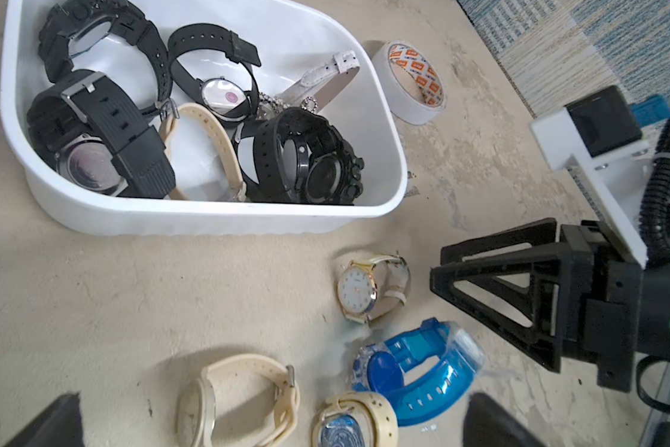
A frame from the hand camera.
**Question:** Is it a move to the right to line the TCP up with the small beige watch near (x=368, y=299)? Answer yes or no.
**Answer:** yes

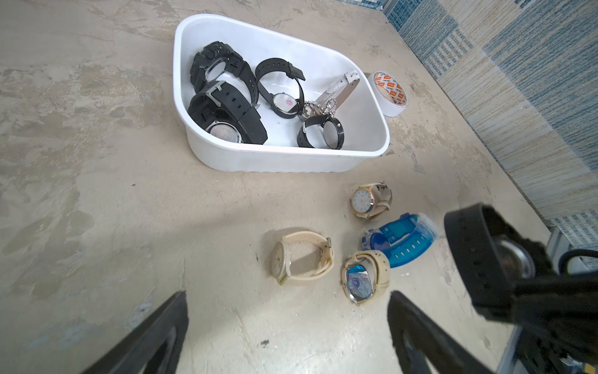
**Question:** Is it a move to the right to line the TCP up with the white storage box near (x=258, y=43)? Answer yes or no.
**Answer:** no

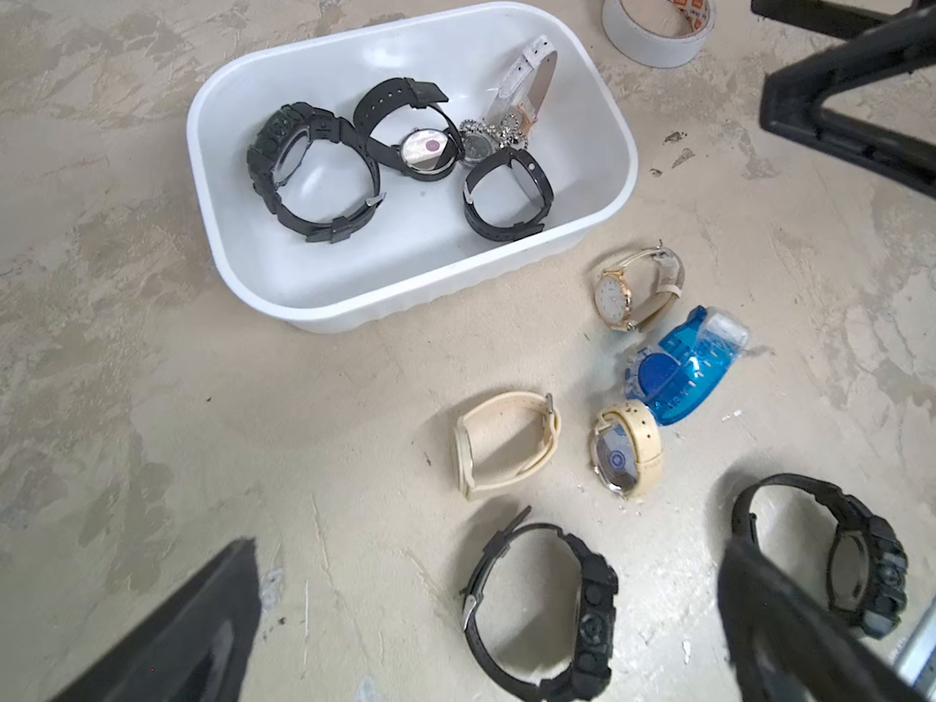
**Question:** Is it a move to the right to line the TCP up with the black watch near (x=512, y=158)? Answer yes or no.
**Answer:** yes

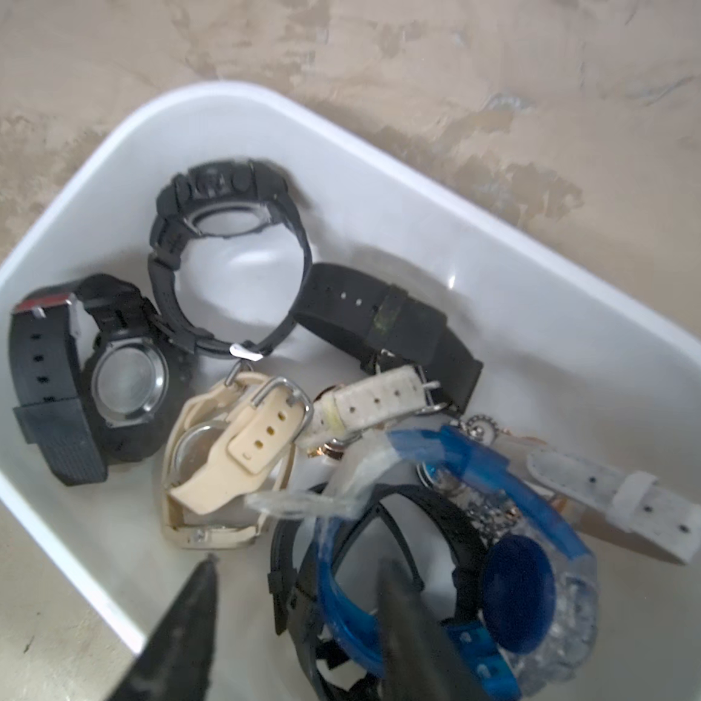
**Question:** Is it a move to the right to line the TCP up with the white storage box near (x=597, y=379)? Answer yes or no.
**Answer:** yes

